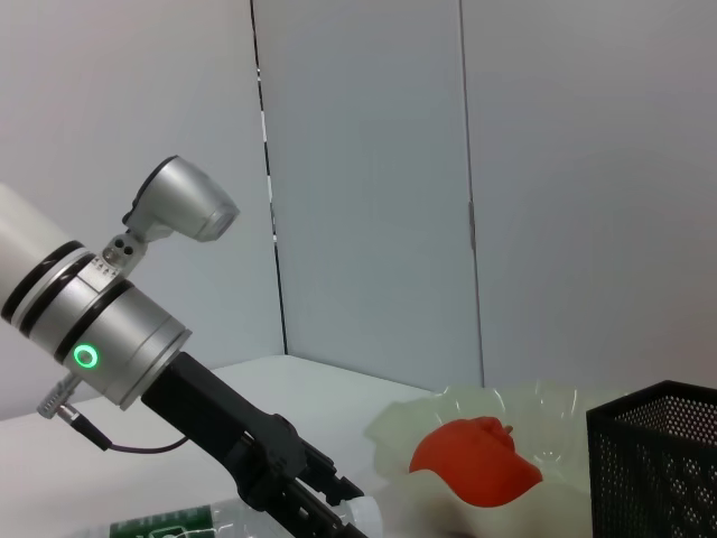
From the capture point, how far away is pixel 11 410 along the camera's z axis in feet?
2.625

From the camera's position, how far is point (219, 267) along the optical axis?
0.942m

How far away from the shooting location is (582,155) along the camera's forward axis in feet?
1.853

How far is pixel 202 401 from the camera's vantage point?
0.379 metres

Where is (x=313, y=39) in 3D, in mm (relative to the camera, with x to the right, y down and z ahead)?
(-65, -283, 835)

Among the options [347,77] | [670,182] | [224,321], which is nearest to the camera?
[670,182]

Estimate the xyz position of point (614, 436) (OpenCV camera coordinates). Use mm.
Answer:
(120, 80, 331)

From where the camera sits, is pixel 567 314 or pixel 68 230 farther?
pixel 68 230

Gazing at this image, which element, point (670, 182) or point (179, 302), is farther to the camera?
point (179, 302)

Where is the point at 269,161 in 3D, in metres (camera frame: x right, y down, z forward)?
(-0.137, -0.154, 0.961)

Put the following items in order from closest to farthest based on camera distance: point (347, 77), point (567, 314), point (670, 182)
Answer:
point (670, 182)
point (567, 314)
point (347, 77)

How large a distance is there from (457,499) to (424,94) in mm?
434

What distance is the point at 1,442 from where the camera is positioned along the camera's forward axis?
0.712 m

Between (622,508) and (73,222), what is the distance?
708mm

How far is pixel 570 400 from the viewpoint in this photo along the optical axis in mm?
556

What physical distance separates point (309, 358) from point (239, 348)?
0.103 meters

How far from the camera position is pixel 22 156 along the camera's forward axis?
788 mm

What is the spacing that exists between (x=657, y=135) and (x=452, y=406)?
264 millimetres

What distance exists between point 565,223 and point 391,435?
0.238 metres

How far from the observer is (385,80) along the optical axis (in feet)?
2.432

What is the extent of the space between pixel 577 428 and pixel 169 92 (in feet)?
2.122

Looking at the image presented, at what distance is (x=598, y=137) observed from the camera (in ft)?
1.808

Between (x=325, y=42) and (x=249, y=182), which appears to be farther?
(x=249, y=182)
